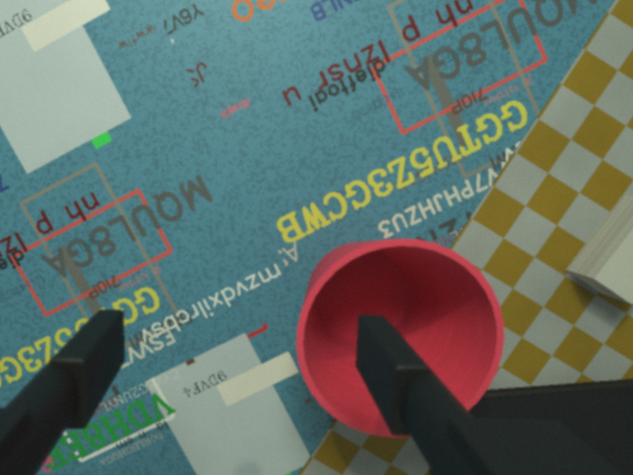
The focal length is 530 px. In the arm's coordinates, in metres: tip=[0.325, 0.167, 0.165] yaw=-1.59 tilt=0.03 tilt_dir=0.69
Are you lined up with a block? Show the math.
Block: at (618, 251)
Where the gripper would land: (246, 262)
Offset right in the image: about 0.194 m
Offset up in the image: about 0.015 m
Image right, in the arm's axes = (cos(yaw), sin(yaw)) = (cos(-1.59), sin(-1.59)) = (-0.019, -1.000)
Image up, in the arm's axes = (-sin(yaw), cos(yaw)) = (1.000, -0.019)
Move = offset right * image right + offset up * image up = 0.194 * (-0.019, -1.000) + 0.015 * (1.000, -0.019) = (0.011, -0.194) m
New position = tip + move = (0.325, 0.167) + (0.011, -0.194) = (0.336, -0.027) m
Length of the move = sqrt(0.011^2 + (-0.194)^2) = 0.194 m
Lined up (within 0.02 m)? 0.194 >= 0.02, so no
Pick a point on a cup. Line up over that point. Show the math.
Cup: at (415, 304)
Where the gripper would land: (246, 262)
Offset right in the image: about 0.095 m
Offset up in the image: about -0.019 m
Image right, in the arm's axes = (cos(yaw), sin(yaw)) = (cos(-1.59), sin(-1.59)) = (-0.019, -1.000)
Image up, in the arm's axes = (-sin(yaw), cos(yaw)) = (1.000, -0.019)
Move = offset right * image right + offset up * image up = 0.095 * (-0.019, -1.000) + (-0.019) * (1.000, -0.019) = (-0.021, -0.095) m
New position = tip + move = (0.325, 0.167) + (-0.021, -0.095) = (0.304, 0.072) m
Length of the move = sqrt((-0.021)^2 + (-0.095)^2) = 0.097 m
Lined up already (within 0.02 m)? 0.097 >= 0.02, so no
